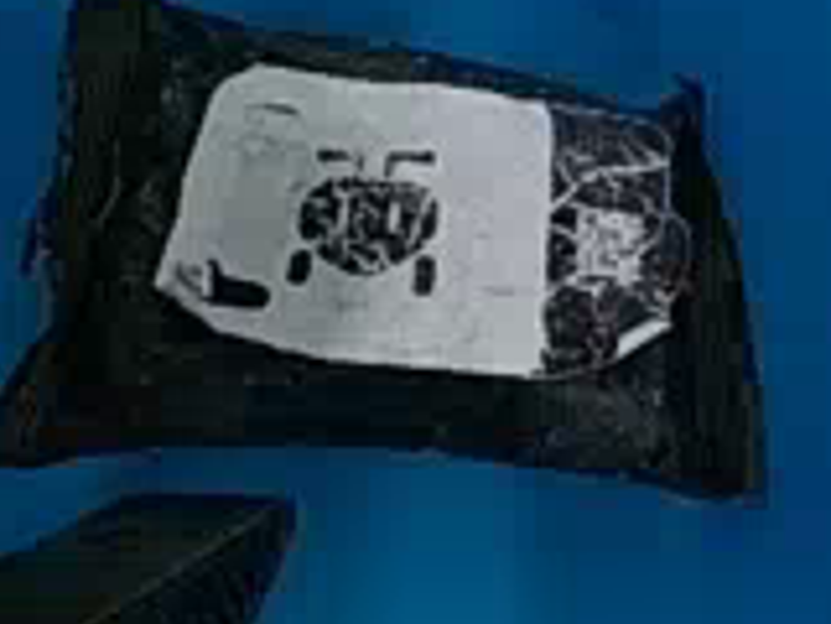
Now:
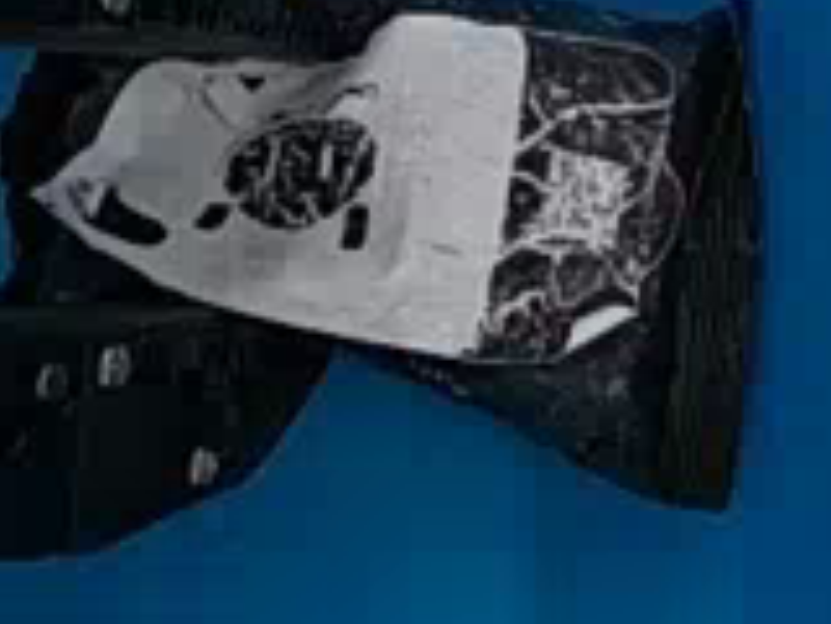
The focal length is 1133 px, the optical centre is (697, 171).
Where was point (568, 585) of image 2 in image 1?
[548, 530]
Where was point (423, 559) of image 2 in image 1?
[426, 511]
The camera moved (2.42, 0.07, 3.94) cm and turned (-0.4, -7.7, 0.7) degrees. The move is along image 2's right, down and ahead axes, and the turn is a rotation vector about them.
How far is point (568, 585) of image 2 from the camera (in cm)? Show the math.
Match in image 1: (548, 530)
Lens distortion: small
With the camera's turn undone = (548, 530) rotated by (0.4, 7.7, -0.7) degrees = (706, 519)
Shift in x = 706 − 568 = 138 px
Pixels from centre = 706 − 697 = 9 px
Depth = (focal length × move right − pixels from centre × move ahead) / shift = (1133 × 2.42 − 9 × 3.94) / 138 = (2741.86 − 35.46) / 138 = 2706.4 / 138 = 19.6 cm
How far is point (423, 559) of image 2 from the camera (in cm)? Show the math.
Match in image 1: (426, 511)
Lens distortion: small
With the camera's turn undone = (426, 511) rotated by (0.4, 7.7, -0.7) degrees = (587, 497)
Shift in x = 587 − 423 = 164 px
Pixels from centre = 587 − 697 = -110 px
Depth = (focal length × move right − pixels from centre × move ahead) / shift = (1133 × 2.42 − (-110) × 3.94) / 164 = (2741.86 − (-433.4)) / 164 = 3175.26 / 164 = 19.4 cm
